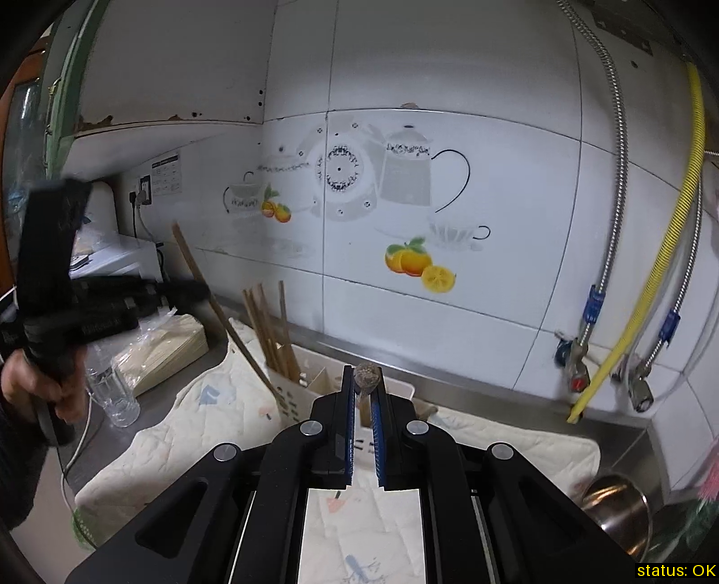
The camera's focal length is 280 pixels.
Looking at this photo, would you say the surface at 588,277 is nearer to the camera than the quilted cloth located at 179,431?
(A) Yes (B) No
A
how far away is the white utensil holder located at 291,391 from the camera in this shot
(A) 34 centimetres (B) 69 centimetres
A
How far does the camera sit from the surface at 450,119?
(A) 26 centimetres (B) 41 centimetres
A
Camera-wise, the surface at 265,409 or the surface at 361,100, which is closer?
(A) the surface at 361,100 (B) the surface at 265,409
A
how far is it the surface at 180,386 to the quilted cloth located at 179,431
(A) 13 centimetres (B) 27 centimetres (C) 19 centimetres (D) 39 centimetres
A
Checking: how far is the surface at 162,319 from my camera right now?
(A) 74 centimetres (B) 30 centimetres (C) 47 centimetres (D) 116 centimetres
C
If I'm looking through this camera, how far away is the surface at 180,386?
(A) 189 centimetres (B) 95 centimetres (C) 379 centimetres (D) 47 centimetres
D
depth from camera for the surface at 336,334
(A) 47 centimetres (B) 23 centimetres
A
